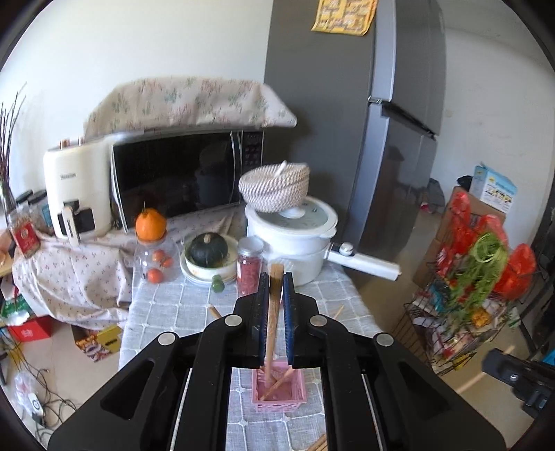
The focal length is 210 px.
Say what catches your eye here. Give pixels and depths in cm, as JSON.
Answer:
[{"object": "wooden chopstick", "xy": [272, 333], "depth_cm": 14.2}, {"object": "checked tablecloth", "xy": [194, 309], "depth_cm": 45.3}, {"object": "pink basket", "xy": [279, 399], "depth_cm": 24.2}]

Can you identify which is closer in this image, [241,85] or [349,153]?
[241,85]

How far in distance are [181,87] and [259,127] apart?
0.275 meters

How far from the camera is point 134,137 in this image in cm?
39.8

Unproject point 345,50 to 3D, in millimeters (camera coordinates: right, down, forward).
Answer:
(214, -555, 475)

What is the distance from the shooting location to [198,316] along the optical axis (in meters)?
0.438

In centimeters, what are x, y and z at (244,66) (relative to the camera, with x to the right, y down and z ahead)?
(-14.7, -70.9, 74.4)

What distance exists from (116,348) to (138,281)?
0.355 m

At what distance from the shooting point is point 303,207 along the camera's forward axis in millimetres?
573

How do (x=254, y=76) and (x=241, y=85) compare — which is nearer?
(x=241, y=85)

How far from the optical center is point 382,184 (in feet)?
1.949

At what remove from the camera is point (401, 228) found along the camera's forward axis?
0.988 m

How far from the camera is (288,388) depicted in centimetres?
26.7

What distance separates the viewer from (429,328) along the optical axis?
480mm

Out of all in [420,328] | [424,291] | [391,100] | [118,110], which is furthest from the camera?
[424,291]

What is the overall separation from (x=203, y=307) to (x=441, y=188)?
280.7 cm

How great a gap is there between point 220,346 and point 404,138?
2.514 ft

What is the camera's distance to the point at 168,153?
47.8 cm
